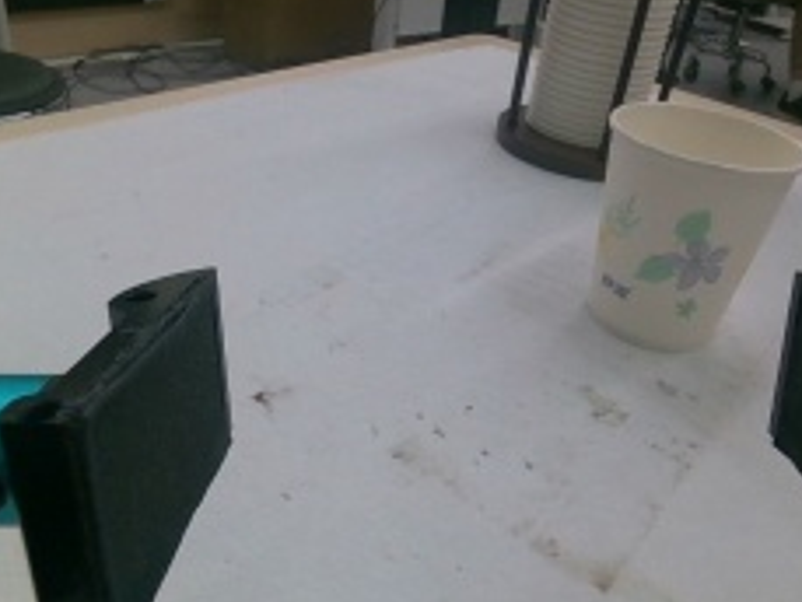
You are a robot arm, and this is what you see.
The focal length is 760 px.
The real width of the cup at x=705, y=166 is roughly 2.3 in.
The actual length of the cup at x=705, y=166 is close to 3.9 in.
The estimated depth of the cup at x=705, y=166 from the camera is 10.1 in.
